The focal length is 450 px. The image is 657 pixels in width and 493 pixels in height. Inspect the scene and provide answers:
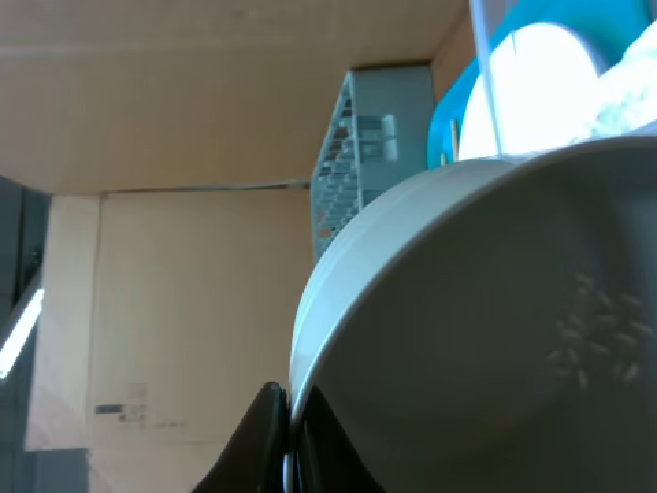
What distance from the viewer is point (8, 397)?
8.154ft

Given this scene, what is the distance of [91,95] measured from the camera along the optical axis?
1.903 feet

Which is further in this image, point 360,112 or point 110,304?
point 110,304

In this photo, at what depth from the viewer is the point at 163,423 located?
1064 mm

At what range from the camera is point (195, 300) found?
3.710 feet

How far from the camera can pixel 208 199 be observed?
1.187 m

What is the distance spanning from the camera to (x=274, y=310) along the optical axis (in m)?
1.169

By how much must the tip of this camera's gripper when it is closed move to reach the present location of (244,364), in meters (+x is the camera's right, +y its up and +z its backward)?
(-0.209, -0.270, -1.035)

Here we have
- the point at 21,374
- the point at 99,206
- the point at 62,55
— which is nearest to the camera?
the point at 62,55

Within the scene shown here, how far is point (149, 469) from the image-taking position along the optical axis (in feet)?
3.416

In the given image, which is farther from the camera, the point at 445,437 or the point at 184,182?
the point at 184,182

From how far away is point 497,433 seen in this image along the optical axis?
14.8 centimetres

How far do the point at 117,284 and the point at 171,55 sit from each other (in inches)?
30.17

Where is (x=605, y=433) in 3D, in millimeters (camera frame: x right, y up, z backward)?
(80, -54, -136)

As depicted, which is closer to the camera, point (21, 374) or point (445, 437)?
point (445, 437)

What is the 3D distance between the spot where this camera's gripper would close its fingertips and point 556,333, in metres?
0.093

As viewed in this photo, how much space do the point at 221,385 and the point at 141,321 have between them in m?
0.260

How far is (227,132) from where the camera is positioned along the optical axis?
2.506 feet

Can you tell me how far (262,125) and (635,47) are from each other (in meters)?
0.604

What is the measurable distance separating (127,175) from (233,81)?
1.728 feet

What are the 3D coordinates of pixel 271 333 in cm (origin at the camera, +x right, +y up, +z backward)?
(-15.1, -22.7, -115.7)

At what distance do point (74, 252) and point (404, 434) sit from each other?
1168 mm

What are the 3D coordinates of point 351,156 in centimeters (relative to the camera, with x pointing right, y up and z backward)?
(3.5, 14.8, -73.9)

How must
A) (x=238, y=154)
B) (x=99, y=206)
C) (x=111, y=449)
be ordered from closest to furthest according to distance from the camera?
(x=238, y=154) → (x=111, y=449) → (x=99, y=206)

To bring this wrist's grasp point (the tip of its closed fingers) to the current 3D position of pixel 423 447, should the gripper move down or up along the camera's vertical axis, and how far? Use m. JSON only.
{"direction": "down", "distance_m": 0.029}

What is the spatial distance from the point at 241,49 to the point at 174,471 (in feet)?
3.244

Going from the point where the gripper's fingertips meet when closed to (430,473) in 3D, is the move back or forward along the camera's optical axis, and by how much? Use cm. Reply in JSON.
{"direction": "forward", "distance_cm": 4.8}
